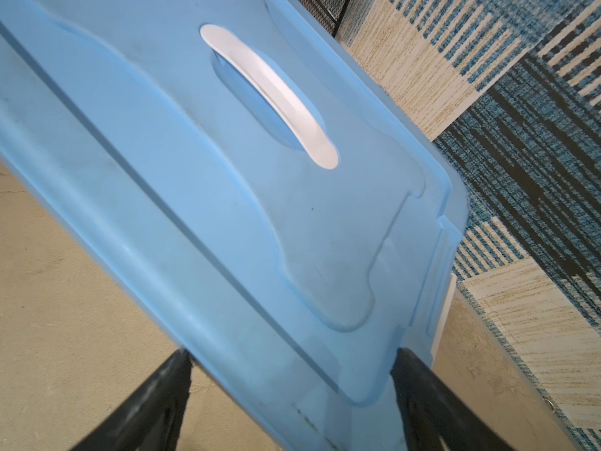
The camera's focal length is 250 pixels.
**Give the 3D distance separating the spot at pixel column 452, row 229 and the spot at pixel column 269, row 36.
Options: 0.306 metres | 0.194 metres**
0.194 metres

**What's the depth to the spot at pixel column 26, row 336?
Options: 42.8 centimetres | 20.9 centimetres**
20.9 centimetres

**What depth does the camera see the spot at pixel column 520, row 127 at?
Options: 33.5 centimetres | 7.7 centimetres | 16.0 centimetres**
33.5 centimetres

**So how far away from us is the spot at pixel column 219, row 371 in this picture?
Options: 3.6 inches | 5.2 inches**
3.6 inches

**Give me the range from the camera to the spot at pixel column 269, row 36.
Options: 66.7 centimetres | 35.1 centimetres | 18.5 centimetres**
18.5 centimetres

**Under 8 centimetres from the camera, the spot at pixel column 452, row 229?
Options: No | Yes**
No

